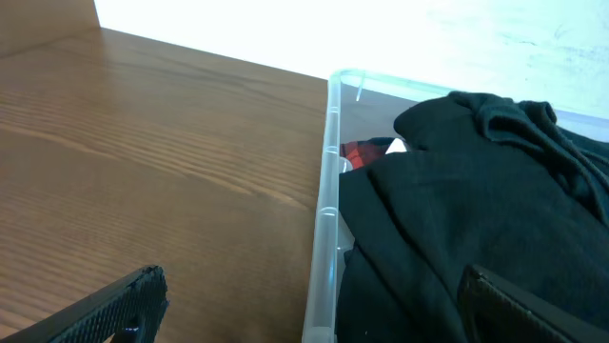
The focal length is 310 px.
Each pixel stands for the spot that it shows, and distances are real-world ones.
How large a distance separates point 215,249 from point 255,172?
0.11 meters

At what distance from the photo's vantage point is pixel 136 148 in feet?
1.18

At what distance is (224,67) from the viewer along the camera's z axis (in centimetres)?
57.4

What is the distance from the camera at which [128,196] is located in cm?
30.3

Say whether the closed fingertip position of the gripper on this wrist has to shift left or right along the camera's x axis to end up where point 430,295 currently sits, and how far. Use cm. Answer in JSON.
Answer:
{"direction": "right", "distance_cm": 5.4}

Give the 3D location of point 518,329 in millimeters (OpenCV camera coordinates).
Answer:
(49, 36, 71)

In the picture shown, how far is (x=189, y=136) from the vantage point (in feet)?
1.29

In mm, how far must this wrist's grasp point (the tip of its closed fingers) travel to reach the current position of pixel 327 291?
23

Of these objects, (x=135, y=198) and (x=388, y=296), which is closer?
(x=388, y=296)

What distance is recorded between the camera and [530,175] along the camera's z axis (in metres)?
0.18

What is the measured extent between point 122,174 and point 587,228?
378 mm

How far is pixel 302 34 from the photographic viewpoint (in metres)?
0.56

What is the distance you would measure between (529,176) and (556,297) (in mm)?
77

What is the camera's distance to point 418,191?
0.16 m

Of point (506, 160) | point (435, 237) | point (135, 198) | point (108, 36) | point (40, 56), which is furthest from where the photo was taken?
point (108, 36)

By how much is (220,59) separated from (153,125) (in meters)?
0.26

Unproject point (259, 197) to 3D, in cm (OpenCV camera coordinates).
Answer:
(-5.1, 2.7, 33.1)

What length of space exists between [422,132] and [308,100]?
0.35 m

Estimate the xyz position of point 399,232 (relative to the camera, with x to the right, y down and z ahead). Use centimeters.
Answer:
(4.5, 2.9, 15.0)

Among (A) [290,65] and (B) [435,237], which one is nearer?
(B) [435,237]

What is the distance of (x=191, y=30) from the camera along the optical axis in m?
0.60

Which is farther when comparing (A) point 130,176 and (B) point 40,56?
(B) point 40,56

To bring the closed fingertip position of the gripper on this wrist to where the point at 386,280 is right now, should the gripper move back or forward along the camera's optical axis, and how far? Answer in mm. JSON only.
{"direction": "forward", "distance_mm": 48}

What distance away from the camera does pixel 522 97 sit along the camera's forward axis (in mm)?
557

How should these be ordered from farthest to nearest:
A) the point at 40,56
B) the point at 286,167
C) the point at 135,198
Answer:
1. the point at 40,56
2. the point at 286,167
3. the point at 135,198

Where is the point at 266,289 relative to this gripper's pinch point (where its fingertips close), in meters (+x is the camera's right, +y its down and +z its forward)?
(-0.032, 0.062, 0.157)

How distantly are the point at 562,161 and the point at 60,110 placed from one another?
0.52 meters
